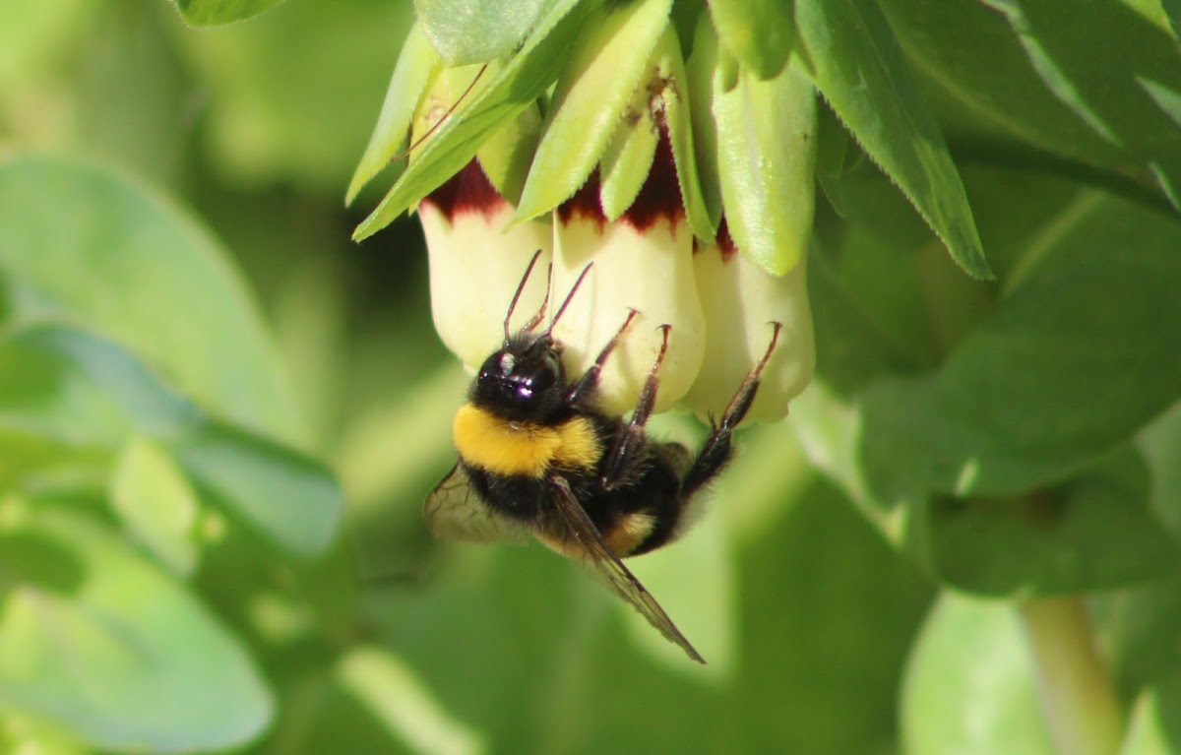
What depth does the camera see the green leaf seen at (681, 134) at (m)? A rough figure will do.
0.13 metres
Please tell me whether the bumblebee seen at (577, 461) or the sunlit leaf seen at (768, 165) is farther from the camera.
the bumblebee
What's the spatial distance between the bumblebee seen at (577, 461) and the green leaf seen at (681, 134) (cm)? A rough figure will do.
3 centimetres
